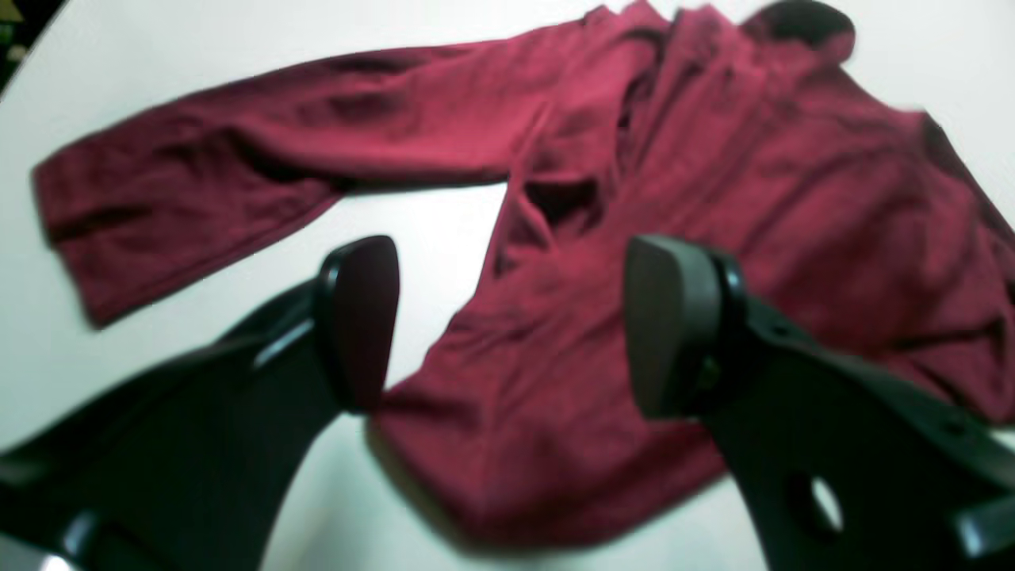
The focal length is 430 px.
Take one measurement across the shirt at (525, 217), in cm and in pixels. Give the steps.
Real size: about 26.3 cm
Edge pixels: (493, 41), (586, 542)
Size in the image = sqrt((586 - 493)^2 + (542 - 41)^2) = 510 px
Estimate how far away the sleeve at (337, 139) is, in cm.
22.1
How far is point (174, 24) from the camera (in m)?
0.25
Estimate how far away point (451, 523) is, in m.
0.17
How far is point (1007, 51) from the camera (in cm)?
29.4
